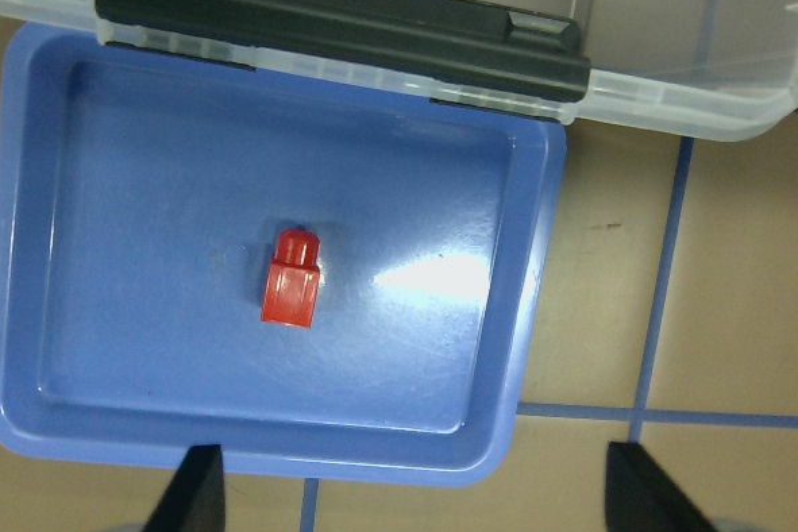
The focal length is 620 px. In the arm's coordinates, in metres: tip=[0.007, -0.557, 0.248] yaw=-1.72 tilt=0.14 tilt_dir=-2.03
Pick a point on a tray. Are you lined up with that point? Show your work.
Tray: at (15, 239)
Going straight down, the gripper lands at: (336, 258)
Offset right in the image ≈ -0.186 m
Offset up in the image ≈ 0.022 m
Image right, in the arm's axes = (cos(yaw), sin(yaw)) = (cos(-1.72), sin(-1.72)) = (-0.149, -0.989)
Image up, in the arm's axes = (-sin(yaw), cos(yaw)) = (0.989, -0.149)
Move = offset right × image right + offset up × image up = -0.186 × (-0.149, -0.989) + 0.022 × (0.989, -0.149) = (0.049, 0.181) m
New position = tip + move = (0.007, -0.557) + (0.049, 0.181) = (0.056, -0.376) m
Distance to move = √(0.049² + 0.181²) = 0.188 m
Lined up (within 0.02 m)? 0.188 ≥ 0.02, so no
